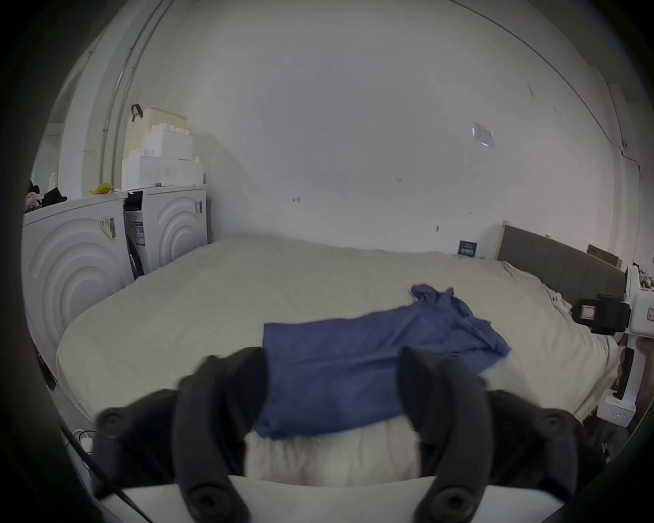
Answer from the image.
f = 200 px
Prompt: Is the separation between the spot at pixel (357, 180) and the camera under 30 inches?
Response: no

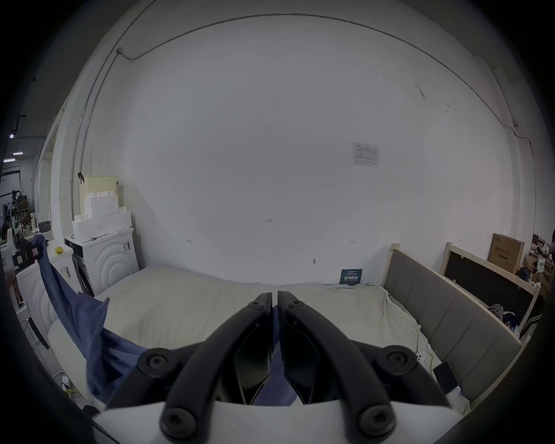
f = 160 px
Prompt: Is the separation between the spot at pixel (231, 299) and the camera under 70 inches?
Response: yes

